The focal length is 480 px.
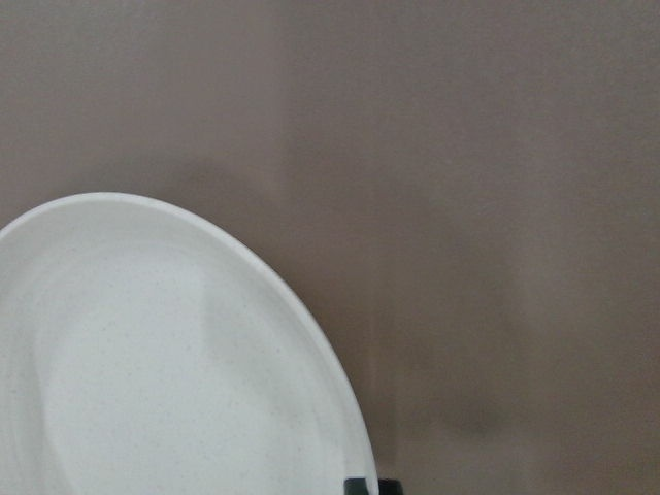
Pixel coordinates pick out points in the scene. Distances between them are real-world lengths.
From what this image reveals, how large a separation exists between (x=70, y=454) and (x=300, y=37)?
203 millimetres

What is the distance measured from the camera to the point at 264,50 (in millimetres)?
182

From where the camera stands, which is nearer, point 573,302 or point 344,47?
point 573,302

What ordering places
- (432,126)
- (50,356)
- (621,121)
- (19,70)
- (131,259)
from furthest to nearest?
(19,70), (50,356), (131,259), (432,126), (621,121)

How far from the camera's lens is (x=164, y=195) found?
20.6 cm

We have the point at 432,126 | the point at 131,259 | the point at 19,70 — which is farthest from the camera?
the point at 19,70

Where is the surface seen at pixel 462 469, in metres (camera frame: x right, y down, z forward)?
(0.045, 0.078, 0.165)

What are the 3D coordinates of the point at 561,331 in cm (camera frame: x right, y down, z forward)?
(7.2, 2.7, 15.0)

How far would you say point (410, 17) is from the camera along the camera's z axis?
0.527 ft

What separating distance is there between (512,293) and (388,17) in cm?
10.2

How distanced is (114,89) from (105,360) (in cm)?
11.8

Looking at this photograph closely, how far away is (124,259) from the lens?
187 millimetres

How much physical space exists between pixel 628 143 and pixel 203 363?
0.163 meters

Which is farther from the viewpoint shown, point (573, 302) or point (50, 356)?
point (50, 356)

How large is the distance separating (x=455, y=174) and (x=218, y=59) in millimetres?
105

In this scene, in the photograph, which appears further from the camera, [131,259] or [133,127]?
[133,127]

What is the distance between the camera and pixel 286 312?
0.169 meters

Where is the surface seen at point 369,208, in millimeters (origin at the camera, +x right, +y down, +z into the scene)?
(14, -13, 171)

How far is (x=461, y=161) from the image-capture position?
15.8cm

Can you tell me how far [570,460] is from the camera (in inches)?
5.97

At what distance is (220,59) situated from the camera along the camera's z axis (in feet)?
0.622

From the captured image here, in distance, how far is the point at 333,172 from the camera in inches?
6.89

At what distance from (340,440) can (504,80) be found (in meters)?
0.131
